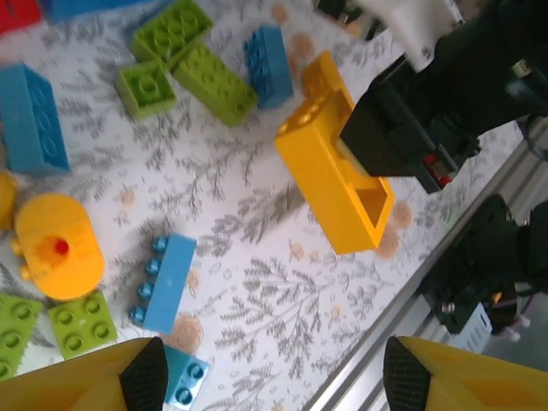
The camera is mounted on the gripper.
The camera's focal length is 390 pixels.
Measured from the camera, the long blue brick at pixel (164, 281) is 24 cm away.
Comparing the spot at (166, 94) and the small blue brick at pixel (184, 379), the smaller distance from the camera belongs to the small blue brick at pixel (184, 379).
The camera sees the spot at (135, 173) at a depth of 28 cm.
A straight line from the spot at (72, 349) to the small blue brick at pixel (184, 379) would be 7 cm long.
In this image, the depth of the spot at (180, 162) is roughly 30 cm.
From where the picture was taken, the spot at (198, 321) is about 28 cm away.
